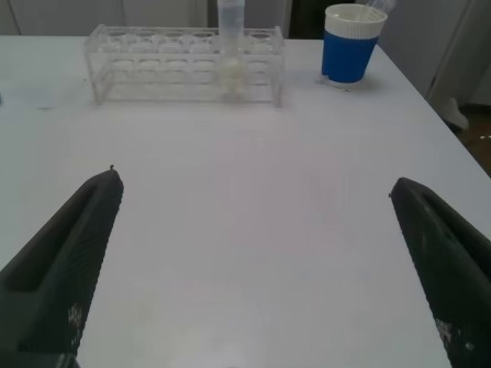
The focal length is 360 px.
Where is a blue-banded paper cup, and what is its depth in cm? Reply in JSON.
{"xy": [355, 21], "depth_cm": 43.4}
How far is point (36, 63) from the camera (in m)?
0.545
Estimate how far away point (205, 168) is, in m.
0.359
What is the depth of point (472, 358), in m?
0.080
